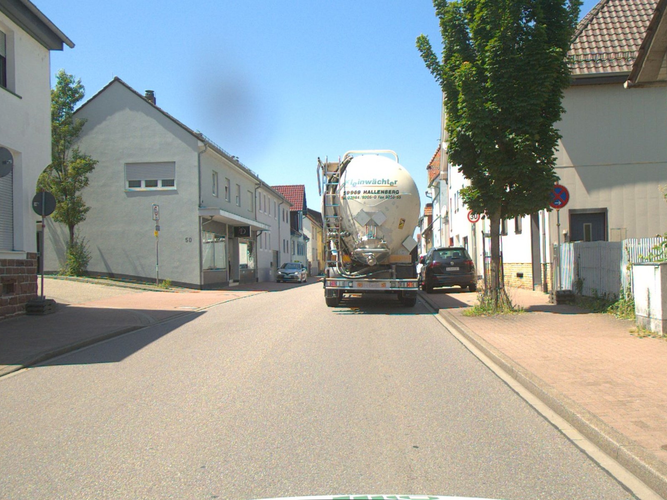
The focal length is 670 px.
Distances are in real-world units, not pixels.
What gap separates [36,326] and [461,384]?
10646mm

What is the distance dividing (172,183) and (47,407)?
26473 millimetres

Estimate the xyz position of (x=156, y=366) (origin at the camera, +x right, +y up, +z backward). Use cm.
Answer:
(-248, -154, -947)

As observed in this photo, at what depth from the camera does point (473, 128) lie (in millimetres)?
14116

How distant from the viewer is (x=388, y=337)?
38.4 feet

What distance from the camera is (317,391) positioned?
725 cm

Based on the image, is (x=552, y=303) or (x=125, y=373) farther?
(x=552, y=303)

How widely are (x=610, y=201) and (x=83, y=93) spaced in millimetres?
23254

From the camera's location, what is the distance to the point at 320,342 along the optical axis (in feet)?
36.0

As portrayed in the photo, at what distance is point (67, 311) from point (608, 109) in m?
16.5

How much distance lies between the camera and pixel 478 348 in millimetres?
10283

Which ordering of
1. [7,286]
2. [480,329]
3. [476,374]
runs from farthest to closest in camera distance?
[7,286], [480,329], [476,374]

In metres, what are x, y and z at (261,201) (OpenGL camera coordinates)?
(-5.29, 3.40, -49.57)

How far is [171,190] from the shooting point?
31987 mm

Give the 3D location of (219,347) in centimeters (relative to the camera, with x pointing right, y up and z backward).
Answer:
(-183, -150, -1090)

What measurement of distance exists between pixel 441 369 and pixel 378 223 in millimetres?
7803

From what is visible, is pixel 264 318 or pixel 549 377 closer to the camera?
pixel 549 377

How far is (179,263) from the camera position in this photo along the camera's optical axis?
3196cm

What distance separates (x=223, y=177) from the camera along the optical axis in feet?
122

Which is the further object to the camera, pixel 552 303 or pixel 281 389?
pixel 552 303

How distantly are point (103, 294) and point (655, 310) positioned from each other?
19553mm

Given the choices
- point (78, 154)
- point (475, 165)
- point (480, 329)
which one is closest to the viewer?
point (480, 329)

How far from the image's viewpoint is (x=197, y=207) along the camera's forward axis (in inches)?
1258
